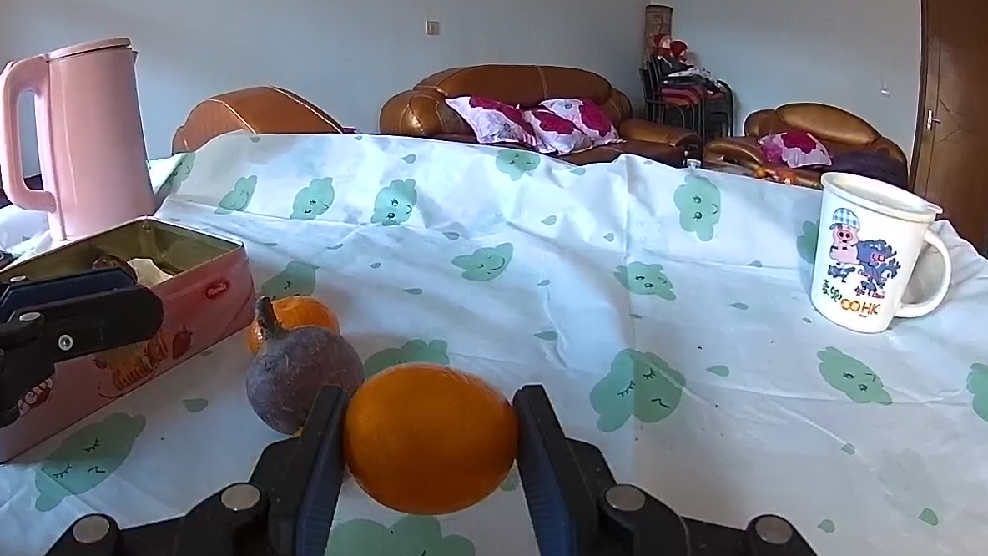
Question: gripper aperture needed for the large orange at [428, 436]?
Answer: 0.036 m

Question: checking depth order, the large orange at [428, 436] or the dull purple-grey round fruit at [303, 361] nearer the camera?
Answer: the large orange

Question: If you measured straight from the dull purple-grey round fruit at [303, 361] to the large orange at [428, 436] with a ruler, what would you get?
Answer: 0.109 m

